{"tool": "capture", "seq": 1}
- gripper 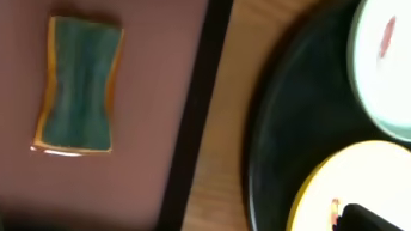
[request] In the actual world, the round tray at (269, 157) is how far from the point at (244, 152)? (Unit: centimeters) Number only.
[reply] 2
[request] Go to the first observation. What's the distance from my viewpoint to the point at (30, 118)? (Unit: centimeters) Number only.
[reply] 27
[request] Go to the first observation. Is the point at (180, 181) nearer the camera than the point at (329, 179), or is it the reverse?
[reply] point at (180, 181)
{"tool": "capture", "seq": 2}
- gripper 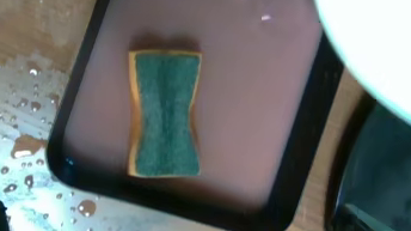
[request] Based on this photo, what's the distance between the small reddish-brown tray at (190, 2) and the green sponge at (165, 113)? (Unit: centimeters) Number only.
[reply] 9
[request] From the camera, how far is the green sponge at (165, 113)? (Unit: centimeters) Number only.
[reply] 28
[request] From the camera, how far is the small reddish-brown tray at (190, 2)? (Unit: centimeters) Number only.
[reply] 30
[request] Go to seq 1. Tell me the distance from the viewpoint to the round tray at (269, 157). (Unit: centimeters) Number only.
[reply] 36
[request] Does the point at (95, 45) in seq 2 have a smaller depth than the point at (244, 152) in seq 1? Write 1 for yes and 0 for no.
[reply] 1
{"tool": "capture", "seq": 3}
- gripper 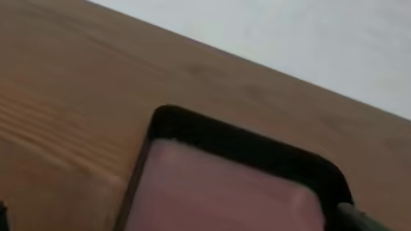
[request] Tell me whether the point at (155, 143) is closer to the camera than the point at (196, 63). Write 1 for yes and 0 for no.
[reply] 1
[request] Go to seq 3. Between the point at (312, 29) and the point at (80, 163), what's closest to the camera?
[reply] point at (80, 163)
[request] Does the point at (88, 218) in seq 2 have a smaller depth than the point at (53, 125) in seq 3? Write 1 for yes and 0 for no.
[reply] 1
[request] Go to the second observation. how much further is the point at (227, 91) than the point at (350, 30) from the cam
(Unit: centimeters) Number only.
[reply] 10
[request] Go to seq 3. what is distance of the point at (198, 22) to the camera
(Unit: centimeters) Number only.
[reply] 59
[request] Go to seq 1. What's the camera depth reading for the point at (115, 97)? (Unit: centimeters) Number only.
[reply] 30
